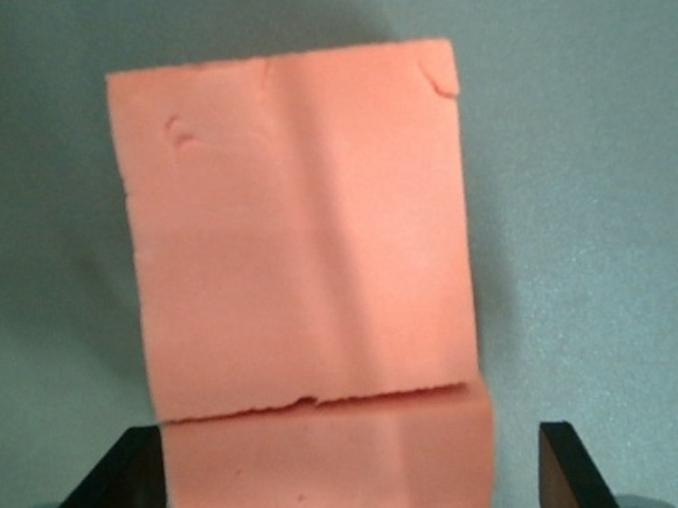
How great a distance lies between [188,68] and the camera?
0.107 m

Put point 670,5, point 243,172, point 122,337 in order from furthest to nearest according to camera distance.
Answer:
point 122,337 → point 670,5 → point 243,172

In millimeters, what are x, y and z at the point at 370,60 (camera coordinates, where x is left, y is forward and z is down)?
(-5, 105, -33)

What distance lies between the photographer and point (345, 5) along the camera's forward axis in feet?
0.522

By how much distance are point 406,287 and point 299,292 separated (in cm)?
1.9

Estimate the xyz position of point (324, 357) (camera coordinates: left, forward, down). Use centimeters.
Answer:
(0.2, 11.5, 1.8)

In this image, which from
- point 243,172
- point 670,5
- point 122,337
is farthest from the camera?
point 122,337

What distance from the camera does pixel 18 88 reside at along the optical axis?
16.7 cm

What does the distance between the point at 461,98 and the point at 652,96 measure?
0.169 ft

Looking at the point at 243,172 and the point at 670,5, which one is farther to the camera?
the point at 670,5

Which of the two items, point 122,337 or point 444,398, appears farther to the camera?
point 122,337

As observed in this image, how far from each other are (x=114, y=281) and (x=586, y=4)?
144 mm

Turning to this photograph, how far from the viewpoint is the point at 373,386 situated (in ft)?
0.380

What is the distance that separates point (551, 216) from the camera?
6.61 inches

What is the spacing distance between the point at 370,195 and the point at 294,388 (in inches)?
1.44

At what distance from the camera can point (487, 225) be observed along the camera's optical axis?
6.66 inches

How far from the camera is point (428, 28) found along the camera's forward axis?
0.523 ft

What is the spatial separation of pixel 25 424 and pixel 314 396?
0.108 m

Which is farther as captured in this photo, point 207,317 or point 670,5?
point 670,5

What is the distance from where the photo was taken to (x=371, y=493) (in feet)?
0.394

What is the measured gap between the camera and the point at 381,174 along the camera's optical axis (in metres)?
0.109

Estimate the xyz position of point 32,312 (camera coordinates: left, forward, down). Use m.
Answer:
(0.081, 0.179, 0.015)

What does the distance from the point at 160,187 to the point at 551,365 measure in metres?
0.119
